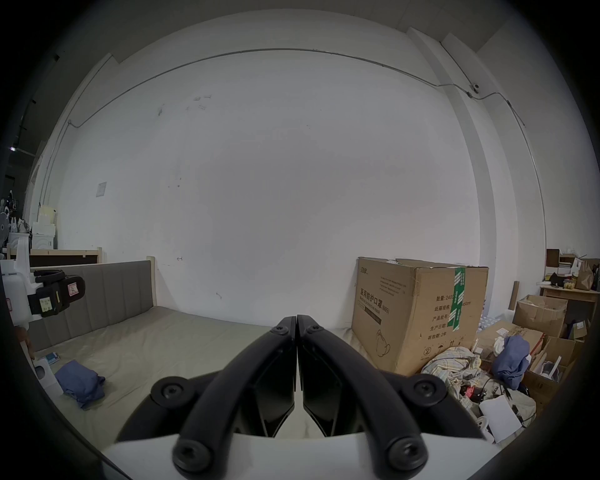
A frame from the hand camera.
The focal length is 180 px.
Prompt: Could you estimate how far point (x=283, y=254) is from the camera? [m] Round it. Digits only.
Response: 1.13

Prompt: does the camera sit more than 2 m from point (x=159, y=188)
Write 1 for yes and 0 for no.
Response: 0

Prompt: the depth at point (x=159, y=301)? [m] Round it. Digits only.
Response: 1.08

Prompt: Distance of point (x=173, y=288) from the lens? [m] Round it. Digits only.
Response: 1.09

